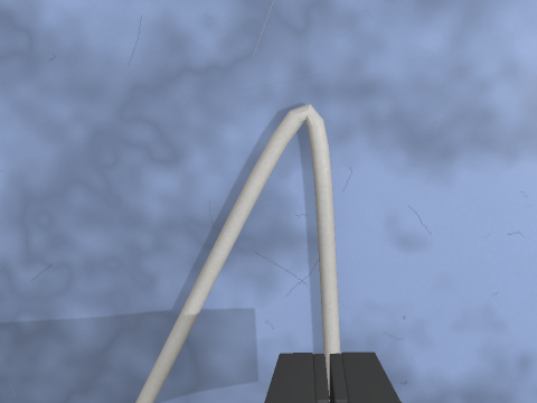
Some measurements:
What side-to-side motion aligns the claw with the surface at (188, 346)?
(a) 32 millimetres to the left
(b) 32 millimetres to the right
(a) 32 millimetres to the left
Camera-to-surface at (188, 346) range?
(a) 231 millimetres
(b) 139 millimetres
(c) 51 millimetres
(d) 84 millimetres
(b) 139 millimetres
